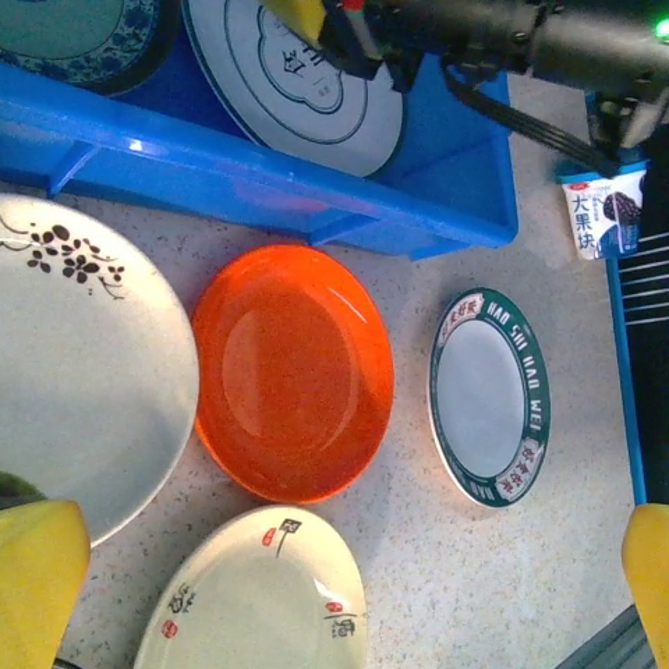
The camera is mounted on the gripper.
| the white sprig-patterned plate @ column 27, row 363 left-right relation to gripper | left |
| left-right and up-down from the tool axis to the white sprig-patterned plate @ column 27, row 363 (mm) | 142 to the left, then 45 down |
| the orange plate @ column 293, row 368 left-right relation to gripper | left |
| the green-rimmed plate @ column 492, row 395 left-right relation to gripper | right |
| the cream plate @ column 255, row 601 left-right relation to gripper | left |
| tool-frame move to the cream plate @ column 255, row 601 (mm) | 53 to the left, then 192 down, then 128 forward |
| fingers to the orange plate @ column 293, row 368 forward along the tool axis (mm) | 217 |
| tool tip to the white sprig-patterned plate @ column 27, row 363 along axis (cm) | 13.3 |
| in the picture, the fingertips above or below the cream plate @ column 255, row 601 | above |
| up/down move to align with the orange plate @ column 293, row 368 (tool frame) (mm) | 96 down |
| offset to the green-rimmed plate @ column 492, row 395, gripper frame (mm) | 120 to the right, then 189 down, then 331 forward |
